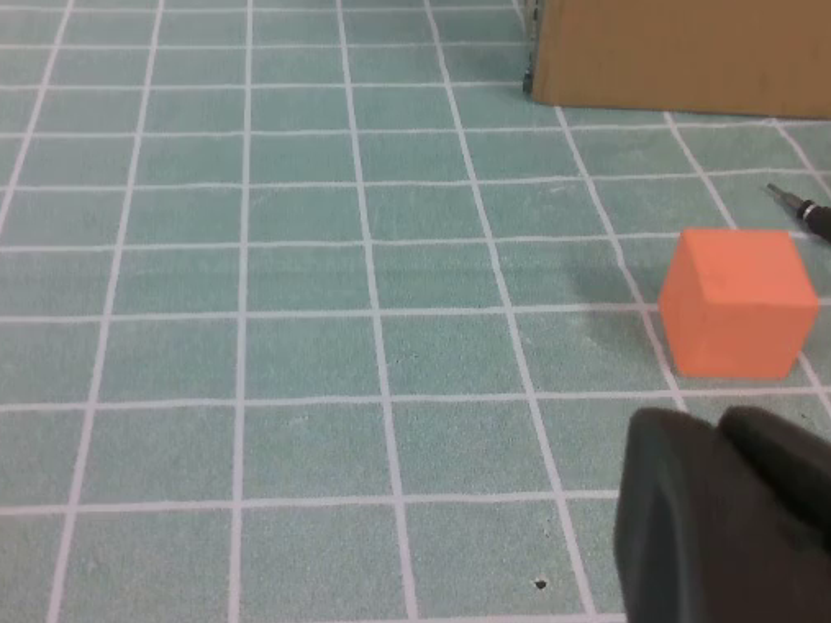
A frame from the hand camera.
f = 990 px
Prompt: Width across the orange cube at (736,300), please. (Unit: cm)
Response: About 5.5 cm

